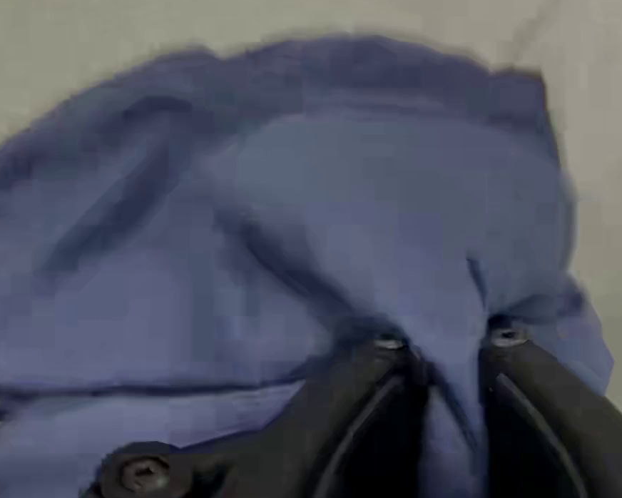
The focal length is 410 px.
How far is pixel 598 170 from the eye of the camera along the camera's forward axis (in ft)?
0.571

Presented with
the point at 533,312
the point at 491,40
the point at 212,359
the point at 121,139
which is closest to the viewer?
the point at 533,312

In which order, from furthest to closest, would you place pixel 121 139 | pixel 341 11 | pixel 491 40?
pixel 341 11, pixel 491 40, pixel 121 139

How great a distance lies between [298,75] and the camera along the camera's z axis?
7.24 inches

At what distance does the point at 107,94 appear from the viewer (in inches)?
7.44

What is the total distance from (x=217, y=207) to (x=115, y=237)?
0.051 meters

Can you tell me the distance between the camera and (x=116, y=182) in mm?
165

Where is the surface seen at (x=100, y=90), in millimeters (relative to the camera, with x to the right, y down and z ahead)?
(-117, -72, 193)

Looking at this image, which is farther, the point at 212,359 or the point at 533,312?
the point at 212,359

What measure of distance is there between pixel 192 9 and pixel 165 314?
0.267 m

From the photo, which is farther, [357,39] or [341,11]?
[341,11]

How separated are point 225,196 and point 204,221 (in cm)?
1.3

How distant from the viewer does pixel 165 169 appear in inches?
6.65

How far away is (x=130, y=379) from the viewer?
0.141 metres

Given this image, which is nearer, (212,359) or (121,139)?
(212,359)

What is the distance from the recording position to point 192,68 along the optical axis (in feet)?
0.664

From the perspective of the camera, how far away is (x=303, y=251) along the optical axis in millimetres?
137

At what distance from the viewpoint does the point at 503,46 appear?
0.724 ft

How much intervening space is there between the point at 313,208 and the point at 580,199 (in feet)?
0.446

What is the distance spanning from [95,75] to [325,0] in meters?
0.194

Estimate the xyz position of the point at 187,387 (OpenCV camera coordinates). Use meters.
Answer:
(-0.044, 0.048, 0.136)

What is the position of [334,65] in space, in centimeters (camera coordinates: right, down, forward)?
(0.9, -8.8, 18.3)

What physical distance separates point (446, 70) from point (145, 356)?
0.174m
